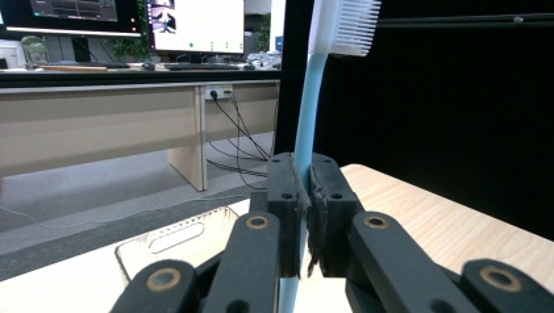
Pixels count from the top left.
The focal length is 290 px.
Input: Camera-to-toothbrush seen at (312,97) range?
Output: 0.09 m
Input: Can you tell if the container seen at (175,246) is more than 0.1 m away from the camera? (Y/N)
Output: Y
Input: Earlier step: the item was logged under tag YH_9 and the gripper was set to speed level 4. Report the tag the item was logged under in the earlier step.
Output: The item was logged under tag YH_9.
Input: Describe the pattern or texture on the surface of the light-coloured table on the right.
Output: The table has a pale wood-grain pattern.
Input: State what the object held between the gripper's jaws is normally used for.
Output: It is normally used for brushing teeth.
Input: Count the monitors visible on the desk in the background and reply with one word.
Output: Two
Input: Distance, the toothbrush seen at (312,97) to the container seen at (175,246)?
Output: 0.23 m
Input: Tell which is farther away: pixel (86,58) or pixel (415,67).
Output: pixel (86,58)
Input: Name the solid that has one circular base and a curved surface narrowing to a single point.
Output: That solid is a cone.
